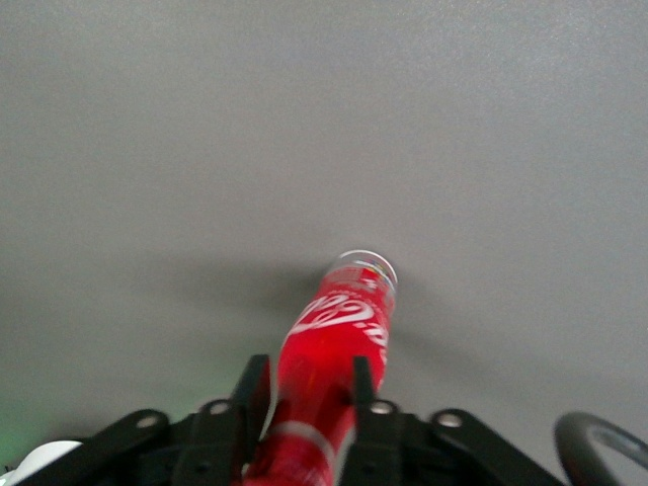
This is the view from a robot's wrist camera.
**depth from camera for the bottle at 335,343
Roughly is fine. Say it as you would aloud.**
one hundred fifty-three millimetres

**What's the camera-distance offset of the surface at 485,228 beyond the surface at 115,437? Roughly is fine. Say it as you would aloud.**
one hundred seventy-four millimetres

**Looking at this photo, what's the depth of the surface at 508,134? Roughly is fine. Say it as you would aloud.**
two hundred fifty-two millimetres

